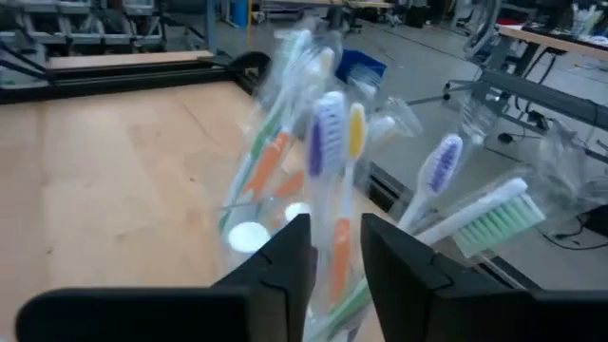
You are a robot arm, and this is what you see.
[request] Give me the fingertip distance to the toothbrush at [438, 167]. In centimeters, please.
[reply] Measured at the fingertips, my distance to the toothbrush at [438, 167] is 7cm.
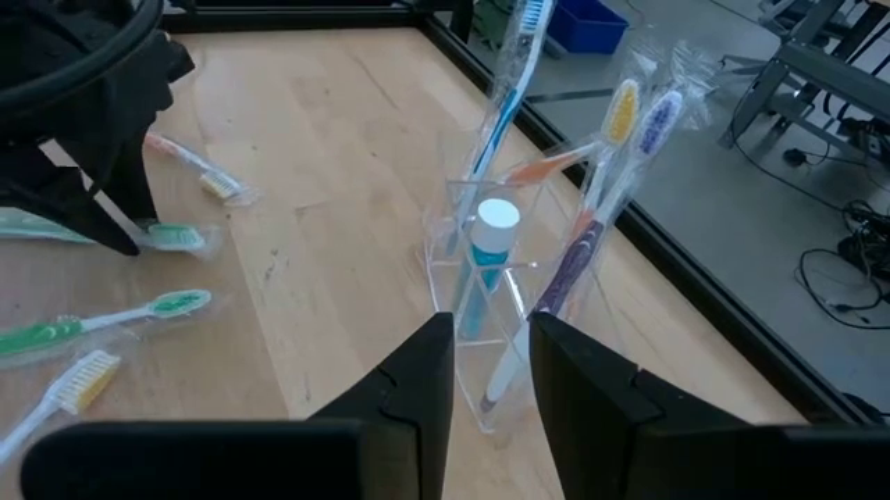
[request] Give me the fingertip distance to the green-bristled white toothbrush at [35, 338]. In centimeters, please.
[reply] Measured at the fingertips, my distance to the green-bristled white toothbrush at [35, 338] is 26cm.
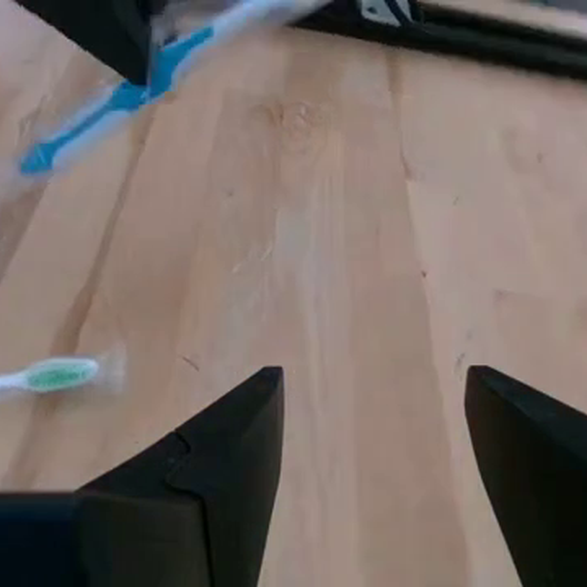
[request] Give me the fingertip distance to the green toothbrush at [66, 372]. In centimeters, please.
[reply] Measured at the fingertips, my distance to the green toothbrush at [66, 372] is 18cm.
